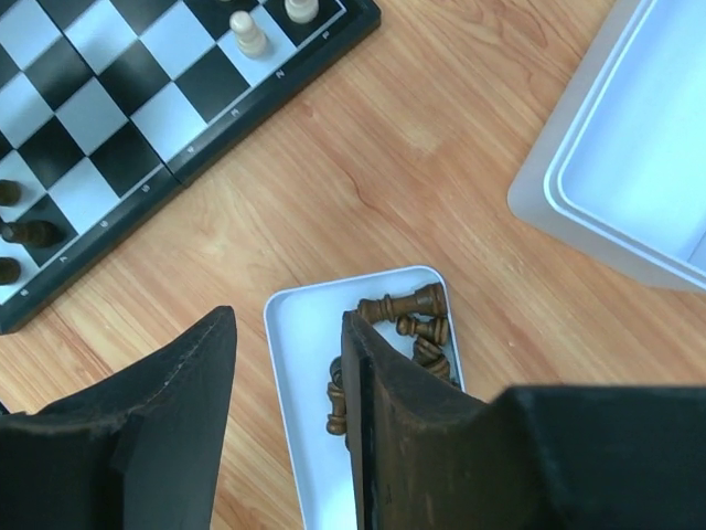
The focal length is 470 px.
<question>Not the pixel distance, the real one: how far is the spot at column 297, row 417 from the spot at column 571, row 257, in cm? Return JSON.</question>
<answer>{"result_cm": 17.7}</answer>
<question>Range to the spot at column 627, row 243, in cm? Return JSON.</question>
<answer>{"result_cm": 22.0}</answer>
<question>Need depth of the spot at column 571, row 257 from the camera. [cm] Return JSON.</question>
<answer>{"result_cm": 27.0}</answer>
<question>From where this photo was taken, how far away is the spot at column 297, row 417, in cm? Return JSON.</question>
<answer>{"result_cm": 27.3}</answer>
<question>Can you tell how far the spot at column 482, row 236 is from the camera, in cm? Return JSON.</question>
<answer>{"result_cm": 27.0}</answer>
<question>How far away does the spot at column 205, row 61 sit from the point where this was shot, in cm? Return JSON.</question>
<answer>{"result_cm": 25.1}</answer>
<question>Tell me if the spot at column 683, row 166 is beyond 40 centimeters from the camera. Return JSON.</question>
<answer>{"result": false}</answer>
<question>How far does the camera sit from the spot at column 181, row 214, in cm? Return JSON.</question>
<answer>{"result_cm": 27.0}</answer>
